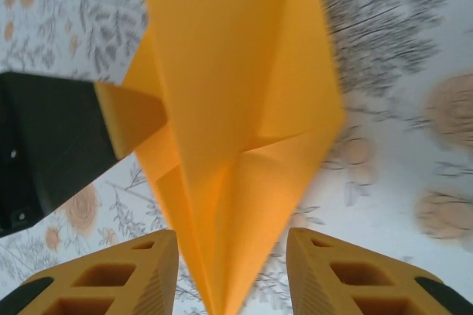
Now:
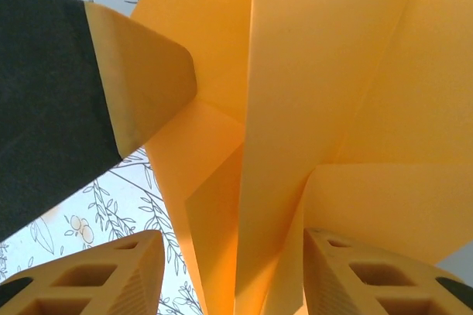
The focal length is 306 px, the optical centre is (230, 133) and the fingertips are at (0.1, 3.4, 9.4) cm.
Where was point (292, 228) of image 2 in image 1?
[235, 209]
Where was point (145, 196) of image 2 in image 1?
[150, 204]
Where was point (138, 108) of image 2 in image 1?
[125, 134]
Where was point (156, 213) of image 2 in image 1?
[157, 215]
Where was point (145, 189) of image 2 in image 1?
[149, 198]
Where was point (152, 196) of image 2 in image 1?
[153, 203]
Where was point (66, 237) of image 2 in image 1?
[99, 246]
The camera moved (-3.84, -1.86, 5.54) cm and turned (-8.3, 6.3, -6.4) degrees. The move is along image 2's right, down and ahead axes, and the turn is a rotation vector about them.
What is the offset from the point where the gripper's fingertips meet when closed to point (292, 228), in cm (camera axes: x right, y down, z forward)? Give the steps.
In image 1: (235, 209)
Lens distortion: small
Without the rotation = (235, 209) rotated by (8.3, -6.3, 6.4) degrees = (196, 162)
Shift in x = 196 - 292 = -96 px
Pixels from centre = 196 - 230 = -34 px
Depth = (focal length × move right - pixels from centre × move ahead) / shift = (306 × (-3.84) - (-34) × 5.54) / (-96) = (-1175.04 - (-188.36)) / (-96) = -986.68 / (-96) = 10.3 cm
Right of the camera = (x - centre x) × depth / focal length = (292 - 230) × 10.3 / 306 = 2.1 cm
Down from the camera = (y - centre y) × depth / focal length = (228 - 133) × 10.3 / 306 = 3.2 cm
From the fingertips = (right, down, depth) - fingertips = (2.1, 3.2, 10.3) - (0.1, 3.4, 9.4) = (2.0, -0.2, 0.9) cm
Between the fingers? maybe
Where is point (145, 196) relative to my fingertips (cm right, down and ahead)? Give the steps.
In image 1: (150, 204)
Lens distortion: small
Without the rotation = (150, 204) rotated by (8.3, -6.3, 6.4) degrees = (110, 149)
Shift in y = 149 - 196 = -47 px
Pixels from centre = 149 - 133 = 16 px
Depth = (focal length × move down - pixels from centre × move ahead) / shift = (306 × (-1.86) - 16 × 5.54) / (-47) = (-569.16 - 88.64) / (-47) = -657.8 / (-47) = 14.0 cm
Right of the camera = (x - centre x) × depth / focal length = (145 - 230) × 14.0 / 306 = -3.9 cm
Down from the camera = (y - centre y) × depth / focal length = (196 - 133) × 14.0 / 306 = 2.9 cm
From the fingertips = (right, down, depth) - fingertips = (-3.9, 2.9, 14.0) - (0.1, 3.4, 9.4) = (-4.0, -0.5, 4.6) cm
Between the fingers? no
